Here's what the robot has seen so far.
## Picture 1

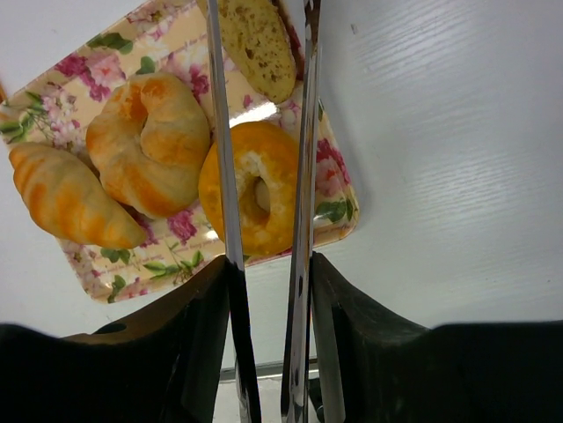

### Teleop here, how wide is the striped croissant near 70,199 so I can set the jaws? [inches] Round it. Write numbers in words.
Two inches

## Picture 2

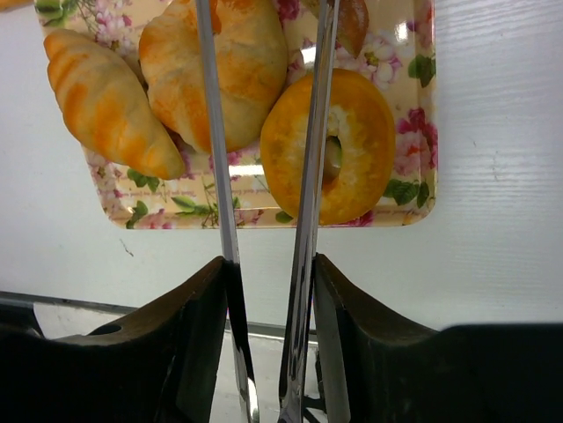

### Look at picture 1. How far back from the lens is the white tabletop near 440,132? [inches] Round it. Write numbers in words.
Nine inches

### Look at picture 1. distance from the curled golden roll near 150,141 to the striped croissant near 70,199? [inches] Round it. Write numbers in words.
Three inches

